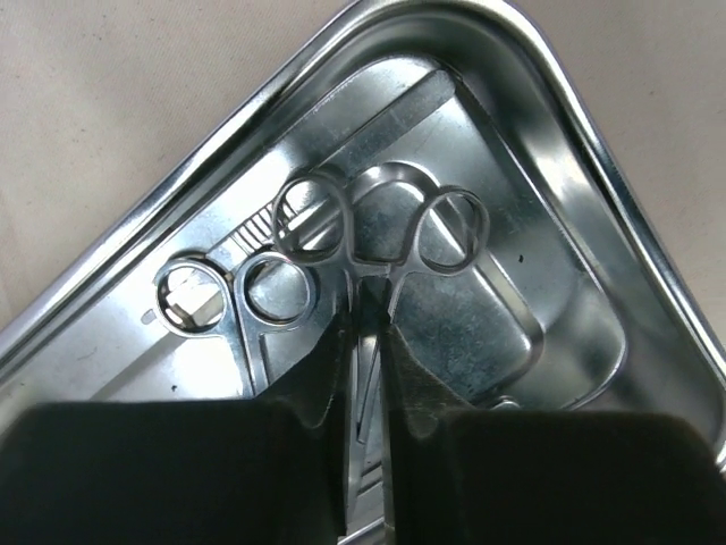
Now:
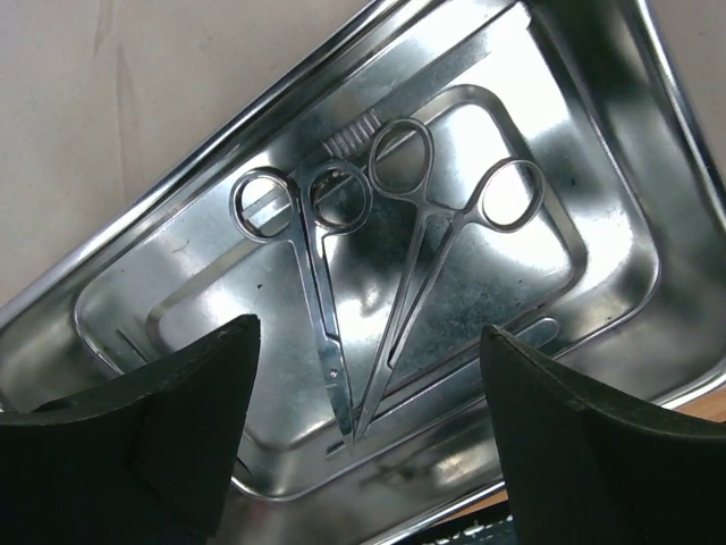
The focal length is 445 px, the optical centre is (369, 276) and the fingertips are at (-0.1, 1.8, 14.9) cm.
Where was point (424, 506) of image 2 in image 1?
out of view
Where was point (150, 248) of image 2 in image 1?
[51, 357]
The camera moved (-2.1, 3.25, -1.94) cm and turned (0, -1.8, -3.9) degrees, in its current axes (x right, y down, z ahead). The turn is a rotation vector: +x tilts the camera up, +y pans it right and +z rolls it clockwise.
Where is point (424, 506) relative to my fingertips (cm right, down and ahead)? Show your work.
Match in image 1: out of view, so can't triangulate
Depth by eye ~ 18.7 cm
Right of the camera = (x - centre x) * depth / focal length = (424 - 369) * 18.7 / 445 = 2.3 cm
Down from the camera = (y - centre y) * depth / focal length = (506 - 276) * 18.7 / 445 = 9.7 cm
From the fingertips = (right, down, depth) - fingertips = (2.3, 9.7, 18.7) - (-0.1, 1.8, 14.9) = (2.4, 7.9, 3.8) cm
Between the fingers? no
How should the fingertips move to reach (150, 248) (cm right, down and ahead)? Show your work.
Match in image 1: (51, 357)
Lens distortion: small
Corrected for the turn = (51, 357) rotated by (0, 1.8, 3.9) degrees = (67, 334)
Shift in y = 334 - 248 = 86 px
Pixels from centre = 334 - 276 = 58 px
Depth = (focal length * move down - pixels from centre * move ahead) / shift = (445 * 3.25 - 58 * (-1.94)) / 86 = (1446.25 - (-112.52)) / 86 = 1558.77 / 86 = 18.1 cm
Right of the camera = (x - centre x) * depth / focal length = (150 - 369) * 18.1 / 445 = -8.9 cm
Down from the camera = (y - centre y) * depth / focal length = (248 - 276) * 18.1 / 445 = -1.1 cm
From the fingertips = (right, down, depth) - fingertips = (-8.9, -1.1, 18.1) - (-0.1, 1.8, 14.9) = (-8.8, -2.9, 3.2) cm
Between the fingers? no
